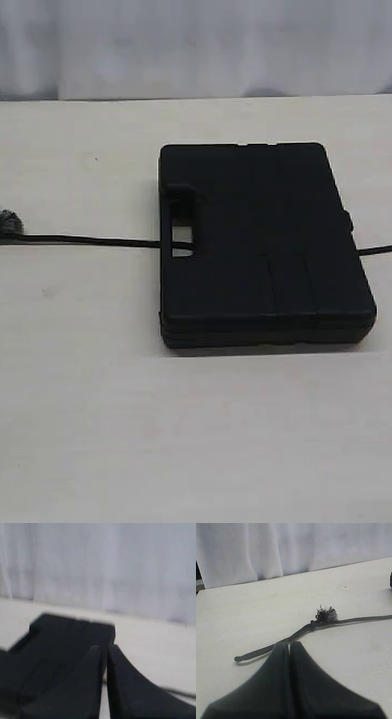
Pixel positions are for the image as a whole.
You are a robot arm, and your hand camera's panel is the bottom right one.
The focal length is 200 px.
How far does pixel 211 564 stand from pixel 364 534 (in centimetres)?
50.7

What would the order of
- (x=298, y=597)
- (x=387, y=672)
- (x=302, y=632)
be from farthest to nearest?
(x=298, y=597), (x=302, y=632), (x=387, y=672)

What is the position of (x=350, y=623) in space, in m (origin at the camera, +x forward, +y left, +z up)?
(0.441, -0.123, -0.005)

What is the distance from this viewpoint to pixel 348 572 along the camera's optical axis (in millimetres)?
662

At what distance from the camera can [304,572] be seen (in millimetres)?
716

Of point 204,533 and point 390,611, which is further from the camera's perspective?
point 204,533

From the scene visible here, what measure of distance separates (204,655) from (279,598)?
255 millimetres

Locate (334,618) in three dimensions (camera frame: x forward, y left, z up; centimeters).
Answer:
(45.9, -9.2, 0.5)

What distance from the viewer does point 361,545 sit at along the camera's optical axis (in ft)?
2.239

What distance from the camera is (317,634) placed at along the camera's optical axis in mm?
423

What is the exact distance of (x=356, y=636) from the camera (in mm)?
404

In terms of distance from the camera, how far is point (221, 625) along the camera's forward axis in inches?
19.24

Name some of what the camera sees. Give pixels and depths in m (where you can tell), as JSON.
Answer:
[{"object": "cord", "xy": [363, 619]}, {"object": "tuft", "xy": [326, 613], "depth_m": 0.474}]

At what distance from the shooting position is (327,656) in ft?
1.215

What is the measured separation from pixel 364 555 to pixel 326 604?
0.315 m

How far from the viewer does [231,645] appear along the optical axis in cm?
42.3

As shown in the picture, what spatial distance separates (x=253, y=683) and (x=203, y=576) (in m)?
0.671

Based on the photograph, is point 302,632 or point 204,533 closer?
point 302,632
